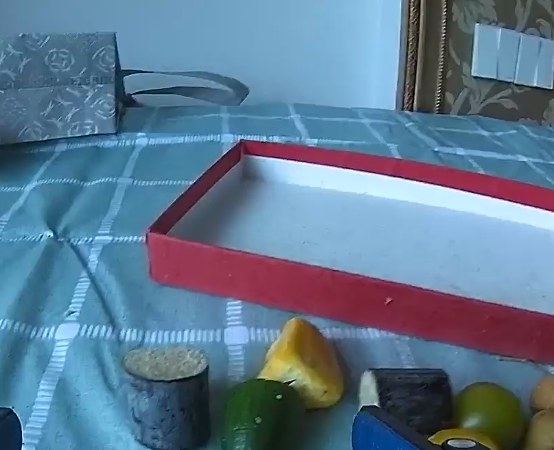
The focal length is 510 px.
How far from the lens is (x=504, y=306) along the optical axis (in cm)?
24.8

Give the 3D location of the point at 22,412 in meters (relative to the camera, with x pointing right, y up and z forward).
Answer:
(-0.114, -0.084, 0.201)

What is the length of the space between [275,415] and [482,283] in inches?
7.87

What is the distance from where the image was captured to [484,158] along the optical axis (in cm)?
56.5

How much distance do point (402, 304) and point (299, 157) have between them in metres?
0.210

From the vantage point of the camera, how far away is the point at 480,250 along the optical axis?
364 mm

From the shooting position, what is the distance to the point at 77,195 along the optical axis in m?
0.410

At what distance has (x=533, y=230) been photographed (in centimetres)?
39.9

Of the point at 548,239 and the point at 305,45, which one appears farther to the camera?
the point at 305,45

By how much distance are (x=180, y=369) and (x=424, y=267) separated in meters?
0.202

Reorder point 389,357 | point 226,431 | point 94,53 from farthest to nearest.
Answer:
point 94,53 > point 389,357 > point 226,431

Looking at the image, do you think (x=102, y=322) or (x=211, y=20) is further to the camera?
(x=211, y=20)

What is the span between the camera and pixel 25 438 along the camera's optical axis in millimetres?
188

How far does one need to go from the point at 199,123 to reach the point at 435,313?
41.6 cm

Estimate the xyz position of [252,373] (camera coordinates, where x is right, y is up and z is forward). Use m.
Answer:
(-0.011, -0.071, 0.241)

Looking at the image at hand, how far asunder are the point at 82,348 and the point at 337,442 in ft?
0.444

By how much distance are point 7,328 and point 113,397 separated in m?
0.082

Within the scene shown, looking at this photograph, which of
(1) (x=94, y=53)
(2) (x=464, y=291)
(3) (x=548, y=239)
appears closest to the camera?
(2) (x=464, y=291)

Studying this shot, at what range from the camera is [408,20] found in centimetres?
74.0

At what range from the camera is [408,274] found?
32.8 cm

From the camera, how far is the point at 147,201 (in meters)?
0.408

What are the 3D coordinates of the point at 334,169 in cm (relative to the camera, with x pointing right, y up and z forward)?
(5.0, 4.7, 43.8)
